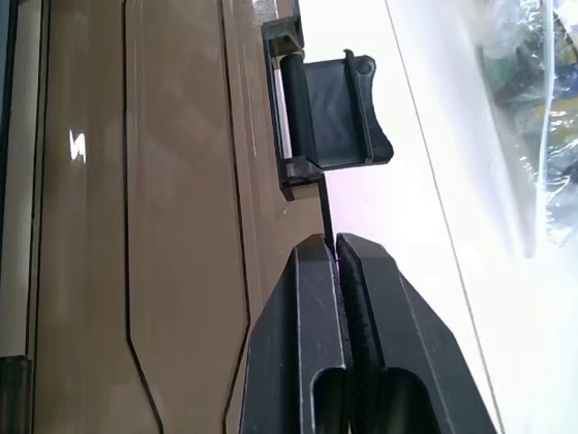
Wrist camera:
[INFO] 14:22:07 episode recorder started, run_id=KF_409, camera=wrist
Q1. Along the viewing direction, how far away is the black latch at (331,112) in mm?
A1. about 109 millimetres

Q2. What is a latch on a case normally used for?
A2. Keeping the lid shut

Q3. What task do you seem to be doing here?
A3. I seem to be working at the latch on the edge of a brown case, perhaps to open or close it.

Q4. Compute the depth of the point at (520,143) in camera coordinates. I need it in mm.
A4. about 349 millimetres

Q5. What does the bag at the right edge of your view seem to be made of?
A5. It seems to be made of clear plastic.

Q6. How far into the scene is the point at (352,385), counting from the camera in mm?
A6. about 62 millimetres

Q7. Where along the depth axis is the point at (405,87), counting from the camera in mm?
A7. about 329 millimetres

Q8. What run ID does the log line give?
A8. The run ID in the log line is KF_409.

